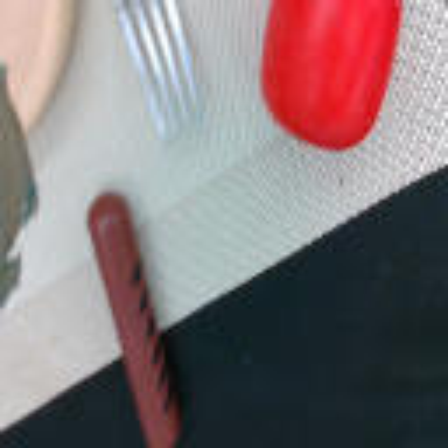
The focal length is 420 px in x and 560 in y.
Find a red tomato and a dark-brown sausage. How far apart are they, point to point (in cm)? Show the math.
Red tomato: pixel (327, 64), depth ≈ 15.5 cm
Dark-brown sausage: pixel (110, 218), depth ≈ 20.3 cm
Gap in the image plane ≈ 10.0 cm
Depth gap = 20.3 − 15.5 = 4.8 cm
Total distance = √(gap in the image plane² + depth gap²) = √(10.0² + 4.8²) = 11.1 cm
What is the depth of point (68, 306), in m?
0.23
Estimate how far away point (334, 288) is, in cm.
22.0
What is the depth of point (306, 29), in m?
0.15
